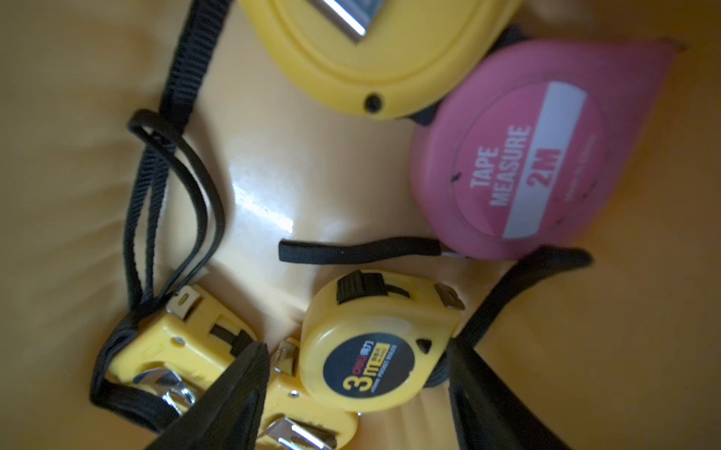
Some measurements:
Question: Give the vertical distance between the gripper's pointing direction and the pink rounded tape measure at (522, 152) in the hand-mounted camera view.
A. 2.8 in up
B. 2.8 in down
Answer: A

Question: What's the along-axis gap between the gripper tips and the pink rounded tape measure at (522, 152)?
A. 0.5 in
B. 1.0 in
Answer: A

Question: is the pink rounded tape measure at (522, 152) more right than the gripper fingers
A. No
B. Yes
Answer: B

